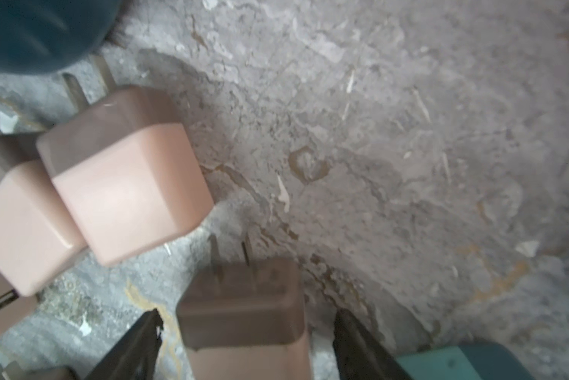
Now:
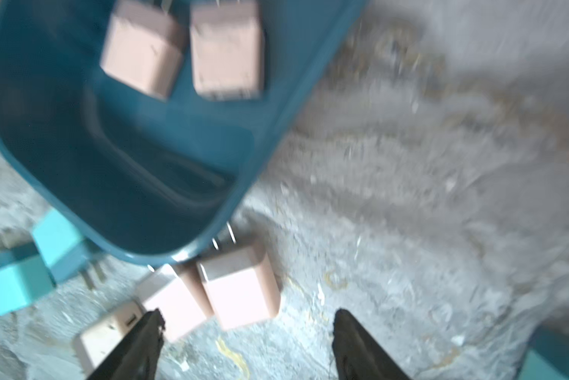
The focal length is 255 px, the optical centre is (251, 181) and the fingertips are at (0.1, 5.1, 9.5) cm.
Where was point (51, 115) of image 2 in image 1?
out of view
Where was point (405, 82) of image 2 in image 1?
out of view
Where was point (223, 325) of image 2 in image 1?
[102, 253]
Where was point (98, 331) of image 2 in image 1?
out of view
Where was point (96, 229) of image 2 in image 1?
out of view
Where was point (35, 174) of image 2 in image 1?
out of view
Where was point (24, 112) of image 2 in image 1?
out of view
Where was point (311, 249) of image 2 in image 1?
[264, 111]
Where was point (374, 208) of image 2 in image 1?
[382, 8]
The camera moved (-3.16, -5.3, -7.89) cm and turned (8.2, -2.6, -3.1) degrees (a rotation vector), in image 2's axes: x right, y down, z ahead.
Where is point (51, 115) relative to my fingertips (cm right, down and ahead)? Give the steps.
Match in image 1: out of view, so can't triangulate
Depth ~ 17.7 cm
Right of the camera ~ -13.9 cm
Down from the camera ~ -4.3 cm
From the fingertips = (right, down, depth) - fingertips = (-13.9, -4.3, 17.7) - (0.1, 5.1, 9.5) = (-14.0, -9.4, 8.2) cm
Would closing now pinch that exact spot? no
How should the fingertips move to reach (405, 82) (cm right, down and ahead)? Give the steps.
Match in image 1: out of view, so can't triangulate
Depth ~ 15.7 cm
Right of the camera ~ 9.5 cm
Down from the camera ~ -5.7 cm
From the fingertips = (right, down, depth) - fingertips = (9.5, -5.7, 15.7) - (0.1, 5.1, 9.5) = (9.4, -10.8, 6.2) cm
Would closing now pinch that exact spot? no
